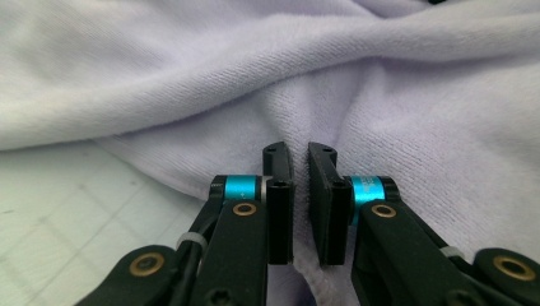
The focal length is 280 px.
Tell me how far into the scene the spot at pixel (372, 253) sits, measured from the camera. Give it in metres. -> 0.065 m
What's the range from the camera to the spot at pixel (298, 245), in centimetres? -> 9.1 cm
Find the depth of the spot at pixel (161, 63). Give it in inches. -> 5.3 in
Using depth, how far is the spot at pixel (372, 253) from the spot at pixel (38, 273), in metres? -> 0.129 m
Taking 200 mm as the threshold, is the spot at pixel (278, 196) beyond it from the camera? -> no
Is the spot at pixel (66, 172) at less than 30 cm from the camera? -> yes
